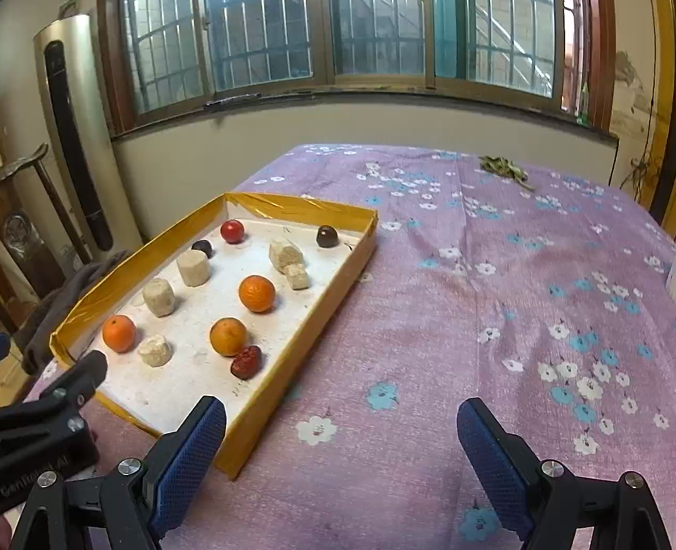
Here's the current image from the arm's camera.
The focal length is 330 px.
Measure how far point column 410, row 541 and point column 257, row 314 are from each other. [millimetres] Leave out the unit. 226
How far does point column 410, row 541 lie from the point of view of this shot, in millimetres? Leave out the unit. 130
Range to point column 234, row 457, in millimetres? Leave out the unit. 164
Give me the difference in range between point column 432, row 134 and point column 430, row 549, the first being farther. [millimetres] Leave out the unit. 1136
How far off is point column 432, row 134 from point column 338, row 292, in millimetres? Leave out the unit. 1226
